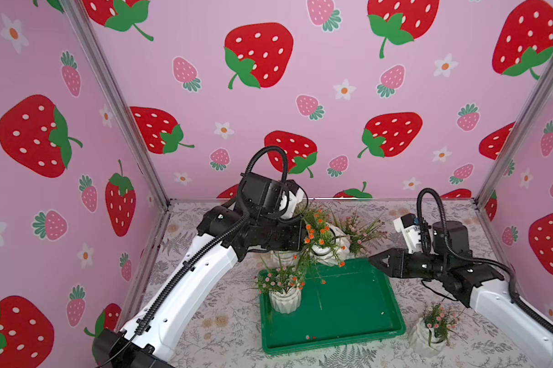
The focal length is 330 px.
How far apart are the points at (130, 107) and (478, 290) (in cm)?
102.0
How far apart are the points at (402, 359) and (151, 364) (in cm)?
66.6
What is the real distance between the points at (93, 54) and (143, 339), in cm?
78.4
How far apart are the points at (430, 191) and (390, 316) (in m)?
0.416
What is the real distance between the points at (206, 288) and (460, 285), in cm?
44.8
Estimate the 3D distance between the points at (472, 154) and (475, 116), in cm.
13.8
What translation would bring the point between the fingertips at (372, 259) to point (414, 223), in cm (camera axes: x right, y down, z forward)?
8.1, -8.6, -6.5
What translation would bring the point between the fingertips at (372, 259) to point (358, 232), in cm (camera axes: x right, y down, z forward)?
-1.1, -6.5, 14.1
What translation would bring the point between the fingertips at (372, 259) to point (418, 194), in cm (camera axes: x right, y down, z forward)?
7.2, -14.6, -12.0
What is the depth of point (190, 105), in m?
0.970
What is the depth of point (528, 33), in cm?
84.2
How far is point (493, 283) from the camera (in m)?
0.586
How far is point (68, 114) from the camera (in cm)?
76.2
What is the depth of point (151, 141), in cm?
107.4
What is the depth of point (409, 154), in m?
1.121
